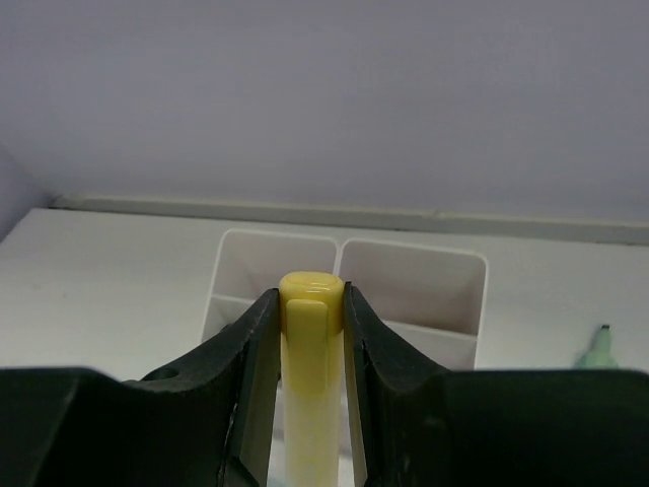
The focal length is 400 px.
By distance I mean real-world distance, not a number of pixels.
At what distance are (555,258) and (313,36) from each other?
0.992 ft

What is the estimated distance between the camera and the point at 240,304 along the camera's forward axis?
29.5 cm

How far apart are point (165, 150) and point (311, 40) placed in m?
0.26

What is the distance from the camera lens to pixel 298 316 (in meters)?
0.14

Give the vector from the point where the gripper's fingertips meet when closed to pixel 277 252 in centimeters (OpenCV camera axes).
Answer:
(-3.3, -1.5, 16.2)

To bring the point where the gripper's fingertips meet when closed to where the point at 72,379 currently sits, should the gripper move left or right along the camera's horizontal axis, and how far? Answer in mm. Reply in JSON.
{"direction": "left", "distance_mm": 16}

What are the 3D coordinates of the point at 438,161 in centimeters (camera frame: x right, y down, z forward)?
(11.5, -8.7, 41.0)

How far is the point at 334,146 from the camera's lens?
430 mm

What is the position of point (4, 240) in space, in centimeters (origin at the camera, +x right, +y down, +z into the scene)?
(-48.1, -0.8, 59.2)

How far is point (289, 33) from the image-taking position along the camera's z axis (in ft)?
1.12

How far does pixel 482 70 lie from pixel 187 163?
0.36 meters

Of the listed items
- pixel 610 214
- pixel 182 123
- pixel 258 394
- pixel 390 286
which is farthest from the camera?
pixel 182 123

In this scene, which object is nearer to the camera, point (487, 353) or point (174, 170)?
point (487, 353)

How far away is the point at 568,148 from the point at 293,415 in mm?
347

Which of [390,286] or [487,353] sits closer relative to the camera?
[390,286]

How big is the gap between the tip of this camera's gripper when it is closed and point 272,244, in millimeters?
163

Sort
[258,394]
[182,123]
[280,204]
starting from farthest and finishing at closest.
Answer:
[280,204] > [182,123] > [258,394]

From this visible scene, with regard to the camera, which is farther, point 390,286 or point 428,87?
point 428,87

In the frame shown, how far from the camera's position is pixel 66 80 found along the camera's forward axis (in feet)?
1.48

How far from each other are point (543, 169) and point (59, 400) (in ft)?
1.41

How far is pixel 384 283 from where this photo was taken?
290 mm

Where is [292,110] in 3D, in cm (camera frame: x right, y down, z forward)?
(-3.4, -13.8, 40.6)

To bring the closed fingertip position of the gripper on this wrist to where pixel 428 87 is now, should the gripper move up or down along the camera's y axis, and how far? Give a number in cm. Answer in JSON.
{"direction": "up", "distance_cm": 15.8}

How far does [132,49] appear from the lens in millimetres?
394

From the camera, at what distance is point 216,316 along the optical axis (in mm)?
310

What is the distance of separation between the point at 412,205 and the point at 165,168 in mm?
325

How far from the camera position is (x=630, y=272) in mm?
358
